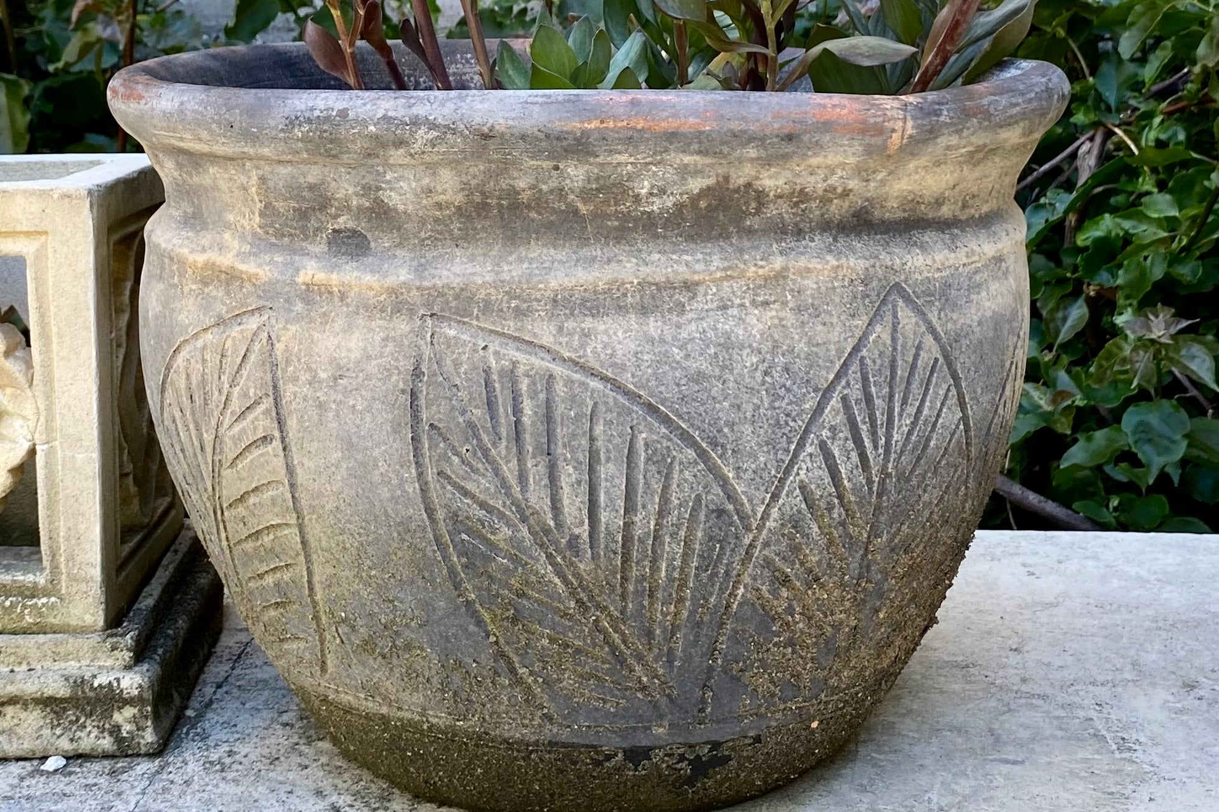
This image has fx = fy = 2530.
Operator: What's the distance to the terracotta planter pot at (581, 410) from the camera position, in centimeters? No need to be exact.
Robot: 84 centimeters
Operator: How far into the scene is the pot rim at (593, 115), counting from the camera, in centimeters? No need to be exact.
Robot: 83 centimeters
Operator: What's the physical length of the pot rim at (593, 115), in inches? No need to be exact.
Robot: 13 inches
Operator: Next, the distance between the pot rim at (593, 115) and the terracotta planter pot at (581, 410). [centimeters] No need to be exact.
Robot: 10 centimeters
